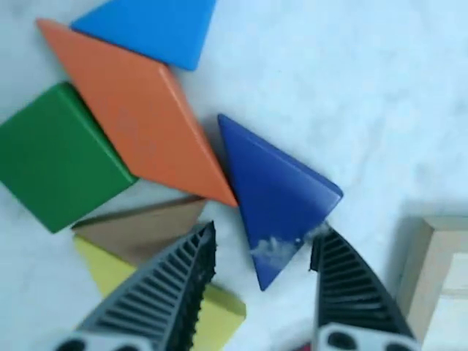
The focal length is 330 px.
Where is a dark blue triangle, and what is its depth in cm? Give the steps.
Location: (274, 194)
Edge pixels: (238, 203), (326, 178)
Size in pixels = sqrt((326 - 238)^2 + (203 - 178)^2) = 91 px
True size: about 2.8 cm
Depth = focal length * true size / size in pixels = 330 * 2.8 / 91 = 10.2 cm
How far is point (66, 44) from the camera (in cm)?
8.5
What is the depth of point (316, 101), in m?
0.10
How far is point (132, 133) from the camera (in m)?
0.09
